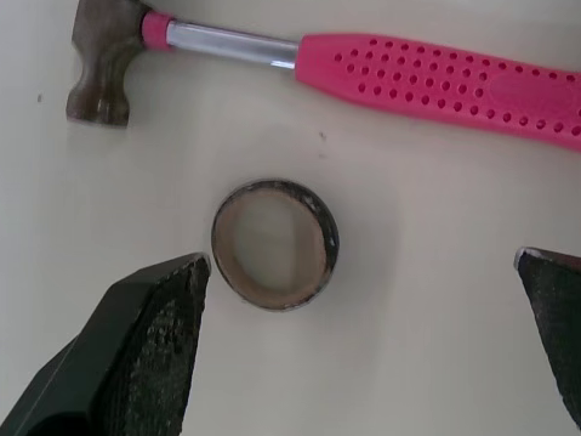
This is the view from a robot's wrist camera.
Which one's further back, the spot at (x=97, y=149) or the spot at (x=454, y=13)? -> The spot at (x=97, y=149) is farther.
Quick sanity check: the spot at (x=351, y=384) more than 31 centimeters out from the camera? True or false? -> False
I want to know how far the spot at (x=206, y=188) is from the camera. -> That's 16.4 centimeters.
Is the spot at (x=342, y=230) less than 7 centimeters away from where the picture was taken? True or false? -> False
